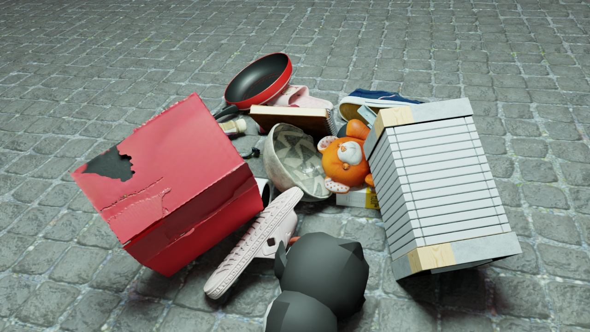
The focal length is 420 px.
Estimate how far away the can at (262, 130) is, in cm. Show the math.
Edges: (258, 131), (298, 105)
Real span across the line of sight ≈ 12.1 cm
Span in pixels = √((298 - 258)² + (131 - 105)²) = 48 px
Distance = focal length × real span / span in pixels = 420 × 12.1 / 48 = 105.9 cm
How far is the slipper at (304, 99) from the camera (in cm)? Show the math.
Edges: (267, 103), (333, 107)
Real span across the line of sight ≈ 17.8 cm
Span in pixels = √((333 - 267)² + (107 - 103)²) = 66 px
Distance = focal length × real span / span in pixels = 420 × 17.8 / 66 = 113.3 cm
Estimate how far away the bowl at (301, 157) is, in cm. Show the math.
Edges: (301, 129), (301, 200)
Real span across the line of sight ≈ 14.5 cm
Span in pixels = 200 - 129 = 71 px
Distance = focal length × real span / span in pixels = 420 × 14.5 / 71 = 85.8 cm
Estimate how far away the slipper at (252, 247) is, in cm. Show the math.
Edges: (301, 189), (213, 299)
Real span across the line of sight ≈ 23.9 cm
Span in pixels = √((301 - 213)² + (299 - 189)²) = 141 px
Distance = focal length × real span / span in pixels = 420 × 23.9 / 141 = 71.2 cm
